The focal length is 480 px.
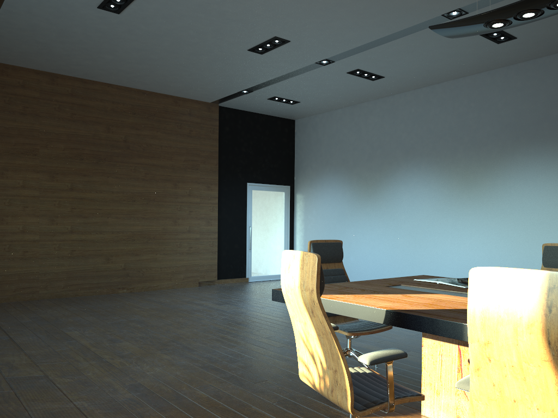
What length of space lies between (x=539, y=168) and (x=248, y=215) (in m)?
5.68

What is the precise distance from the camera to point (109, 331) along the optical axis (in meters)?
5.56

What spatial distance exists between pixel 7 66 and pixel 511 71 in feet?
25.4

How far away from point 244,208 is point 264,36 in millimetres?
4644

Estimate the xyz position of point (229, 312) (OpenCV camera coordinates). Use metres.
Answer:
(-0.70, 1.16, 6.89)

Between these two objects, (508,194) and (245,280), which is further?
(245,280)

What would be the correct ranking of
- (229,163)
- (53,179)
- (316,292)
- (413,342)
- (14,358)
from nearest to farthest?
(316,292)
(14,358)
(413,342)
(53,179)
(229,163)

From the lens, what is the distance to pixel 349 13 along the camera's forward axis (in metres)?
5.61

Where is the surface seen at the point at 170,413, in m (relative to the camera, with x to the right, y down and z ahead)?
(-0.71, 1.20, 3.17)

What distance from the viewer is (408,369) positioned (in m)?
4.20

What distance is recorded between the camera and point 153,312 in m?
6.79

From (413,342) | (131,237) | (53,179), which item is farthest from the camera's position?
(131,237)

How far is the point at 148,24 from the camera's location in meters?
5.95

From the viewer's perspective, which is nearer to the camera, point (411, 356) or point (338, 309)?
point (338, 309)

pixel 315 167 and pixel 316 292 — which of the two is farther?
pixel 315 167

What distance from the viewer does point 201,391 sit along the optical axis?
3600 mm

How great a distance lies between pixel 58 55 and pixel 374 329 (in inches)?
241

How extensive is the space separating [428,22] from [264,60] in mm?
2454

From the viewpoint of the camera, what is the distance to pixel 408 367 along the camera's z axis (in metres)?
4.28

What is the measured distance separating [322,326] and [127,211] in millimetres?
7174

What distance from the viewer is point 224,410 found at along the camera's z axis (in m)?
3.23

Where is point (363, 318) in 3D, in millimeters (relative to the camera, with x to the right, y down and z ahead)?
(476, 492, 2731)

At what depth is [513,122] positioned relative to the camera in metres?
7.29
